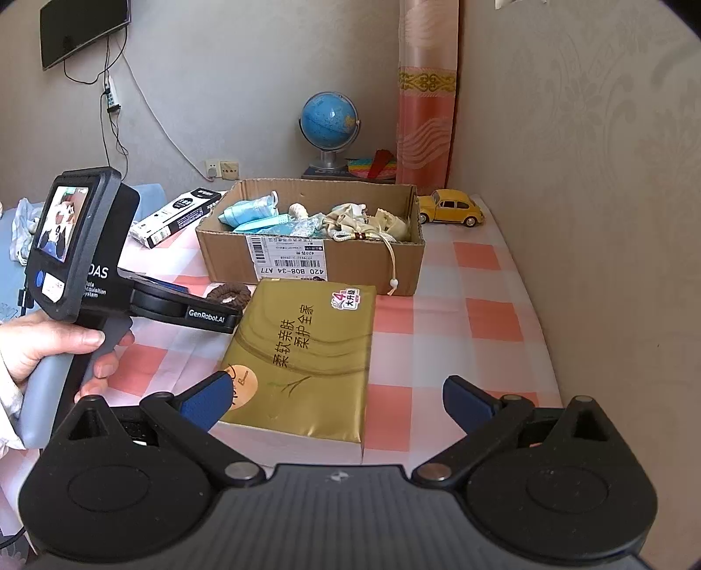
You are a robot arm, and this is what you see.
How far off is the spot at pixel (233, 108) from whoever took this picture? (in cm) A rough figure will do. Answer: Depth: 113 centimeters.
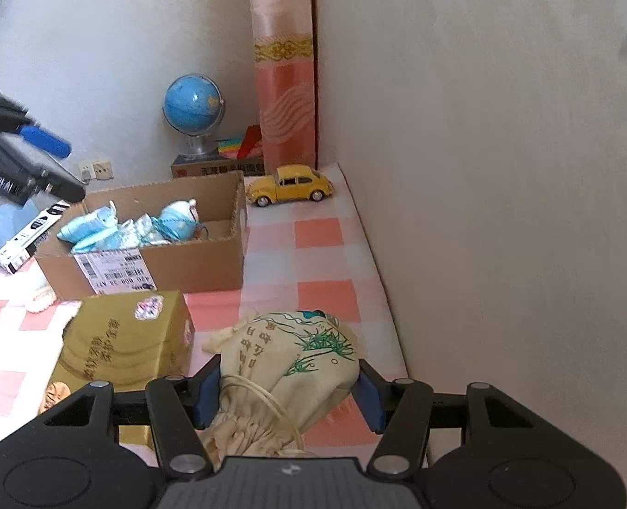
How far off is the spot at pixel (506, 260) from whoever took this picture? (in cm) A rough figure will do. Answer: Depth: 14 centimeters.
